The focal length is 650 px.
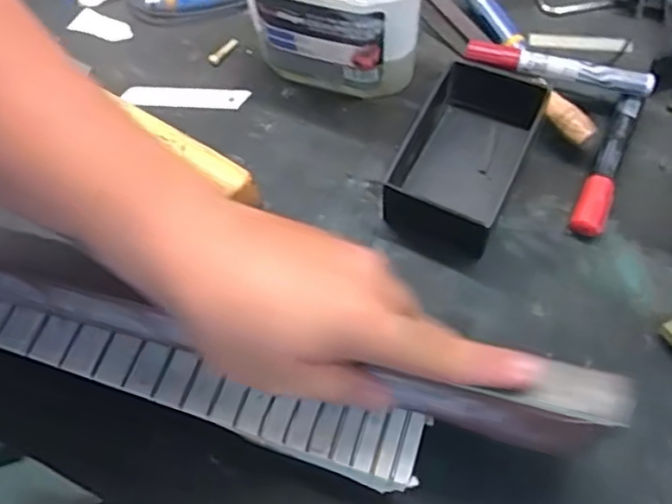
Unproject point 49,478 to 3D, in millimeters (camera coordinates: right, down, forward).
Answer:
(-506, 401, 1147)

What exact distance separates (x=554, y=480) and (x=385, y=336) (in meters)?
0.151

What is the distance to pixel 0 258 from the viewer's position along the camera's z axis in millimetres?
367

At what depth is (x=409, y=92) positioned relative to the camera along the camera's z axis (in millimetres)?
516

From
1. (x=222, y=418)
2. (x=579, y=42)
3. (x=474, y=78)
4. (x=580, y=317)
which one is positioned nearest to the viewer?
(x=222, y=418)

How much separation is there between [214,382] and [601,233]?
0.890 ft

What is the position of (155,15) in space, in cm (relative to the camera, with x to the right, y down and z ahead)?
(-15.8, -20.7, 56.8)

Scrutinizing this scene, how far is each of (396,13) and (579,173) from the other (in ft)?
0.569

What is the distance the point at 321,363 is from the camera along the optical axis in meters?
0.298

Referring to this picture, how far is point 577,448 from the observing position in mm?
326

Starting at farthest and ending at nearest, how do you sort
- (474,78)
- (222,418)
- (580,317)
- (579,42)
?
(579,42)
(474,78)
(580,317)
(222,418)

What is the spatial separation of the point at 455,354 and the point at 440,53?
0.317m

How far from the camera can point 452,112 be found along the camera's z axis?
0.502 meters

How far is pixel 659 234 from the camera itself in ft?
1.451

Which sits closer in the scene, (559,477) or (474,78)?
(559,477)

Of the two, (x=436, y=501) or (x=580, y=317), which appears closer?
(x=436, y=501)

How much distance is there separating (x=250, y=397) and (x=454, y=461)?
123mm

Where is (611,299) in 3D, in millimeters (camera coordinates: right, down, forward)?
(178, 30, 418)

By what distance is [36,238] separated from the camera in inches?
14.44

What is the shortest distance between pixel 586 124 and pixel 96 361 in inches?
14.18

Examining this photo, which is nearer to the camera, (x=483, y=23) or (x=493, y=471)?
(x=493, y=471)

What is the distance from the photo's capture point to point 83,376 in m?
0.384

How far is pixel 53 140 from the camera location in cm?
27.7
